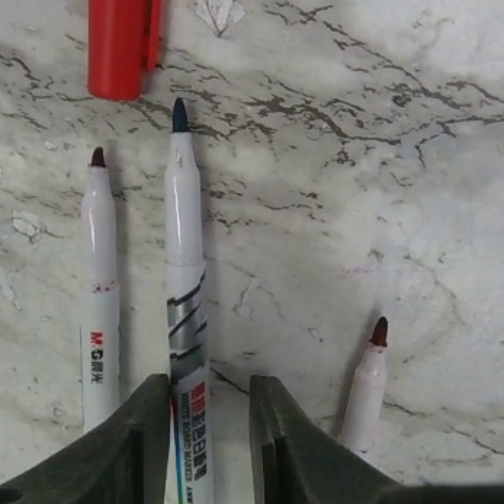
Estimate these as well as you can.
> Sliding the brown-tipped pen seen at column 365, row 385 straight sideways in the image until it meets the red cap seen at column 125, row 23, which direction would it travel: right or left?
Left
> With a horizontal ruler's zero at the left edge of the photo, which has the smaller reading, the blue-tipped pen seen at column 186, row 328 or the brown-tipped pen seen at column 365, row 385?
The blue-tipped pen
